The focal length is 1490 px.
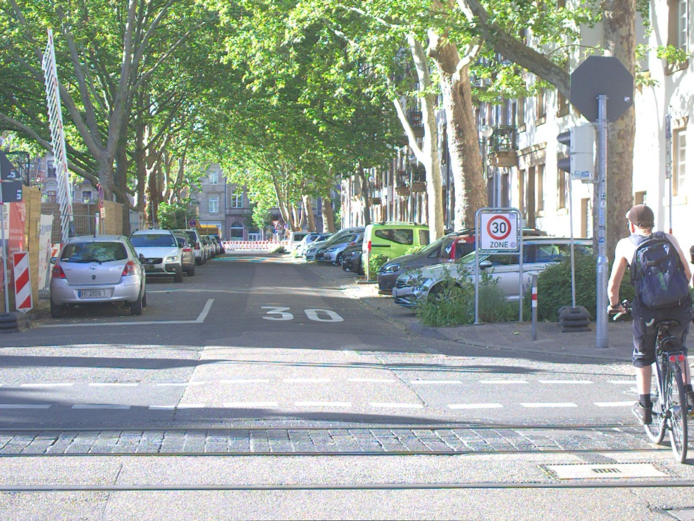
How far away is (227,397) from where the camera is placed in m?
14.4

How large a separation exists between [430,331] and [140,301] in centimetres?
648

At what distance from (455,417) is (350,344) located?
7.94 m

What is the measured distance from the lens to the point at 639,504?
8.71m

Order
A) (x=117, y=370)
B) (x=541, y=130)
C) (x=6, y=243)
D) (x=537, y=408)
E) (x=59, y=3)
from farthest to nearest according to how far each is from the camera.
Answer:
(x=59, y=3)
(x=541, y=130)
(x=6, y=243)
(x=117, y=370)
(x=537, y=408)

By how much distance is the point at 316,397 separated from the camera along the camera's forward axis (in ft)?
47.1

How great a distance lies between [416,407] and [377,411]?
1.89 ft

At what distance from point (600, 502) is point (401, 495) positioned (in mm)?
1178

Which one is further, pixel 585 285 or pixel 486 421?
pixel 585 285

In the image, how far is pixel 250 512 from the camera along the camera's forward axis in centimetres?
843

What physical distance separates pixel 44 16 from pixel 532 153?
24.6 meters

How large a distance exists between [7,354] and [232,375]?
14.1ft

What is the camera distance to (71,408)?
13.6m

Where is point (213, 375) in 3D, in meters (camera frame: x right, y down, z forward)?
(-1.49, 1.28, 16.59)

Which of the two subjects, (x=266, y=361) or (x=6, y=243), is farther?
(x=6, y=243)

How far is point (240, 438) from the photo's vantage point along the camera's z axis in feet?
38.6

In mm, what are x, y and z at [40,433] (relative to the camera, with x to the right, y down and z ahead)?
(-2461, 1383, 11954)

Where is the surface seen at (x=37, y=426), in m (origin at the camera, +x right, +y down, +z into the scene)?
(-2.60, 1.38, 12.51)

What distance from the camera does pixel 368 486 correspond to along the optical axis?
9388 millimetres

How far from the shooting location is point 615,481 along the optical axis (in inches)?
381

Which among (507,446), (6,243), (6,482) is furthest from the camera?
(6,243)

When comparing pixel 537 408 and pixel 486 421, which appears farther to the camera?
pixel 537 408

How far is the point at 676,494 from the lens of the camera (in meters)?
9.30
